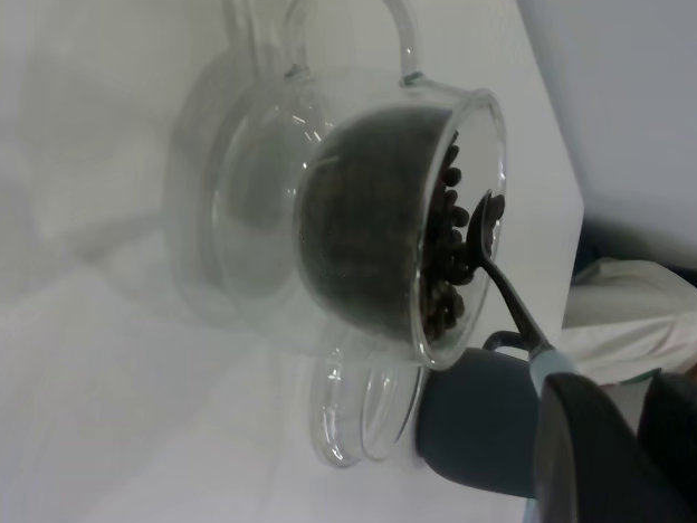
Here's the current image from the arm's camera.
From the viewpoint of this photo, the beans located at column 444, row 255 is 20.9 centimeters away.
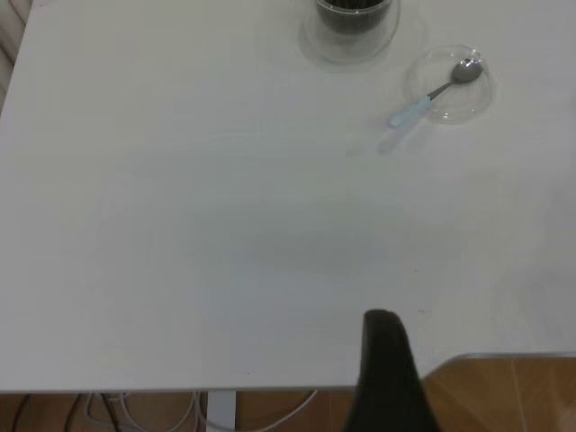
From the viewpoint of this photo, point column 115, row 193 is 54.2 centimeters away.
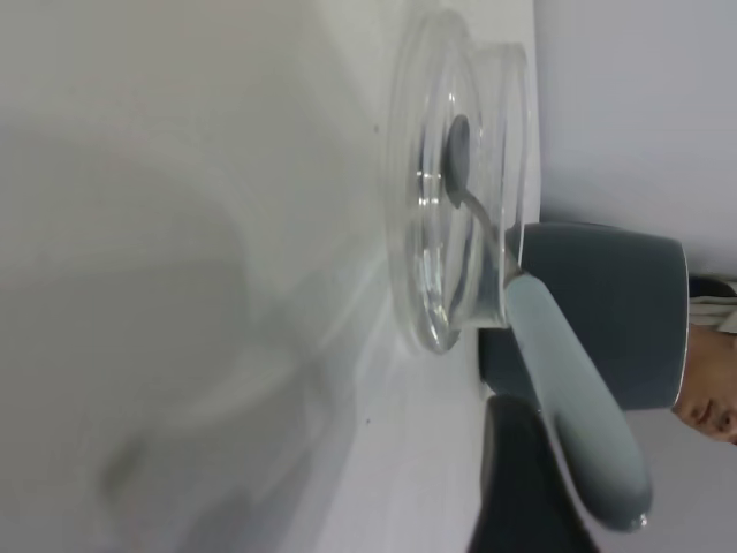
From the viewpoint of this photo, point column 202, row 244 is 7.9 centimeters away.
